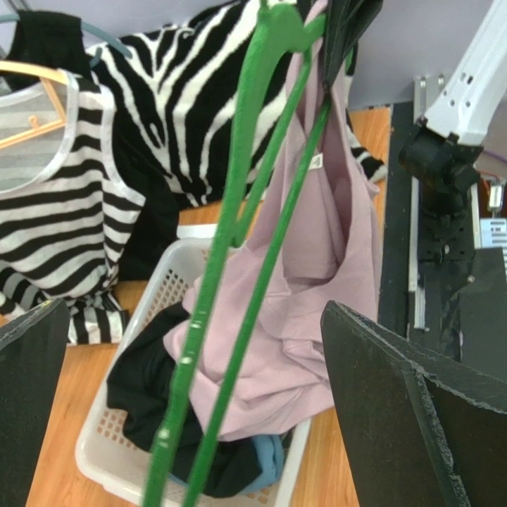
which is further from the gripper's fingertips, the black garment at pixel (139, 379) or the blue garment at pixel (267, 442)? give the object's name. black garment
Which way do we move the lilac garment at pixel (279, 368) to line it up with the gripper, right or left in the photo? left
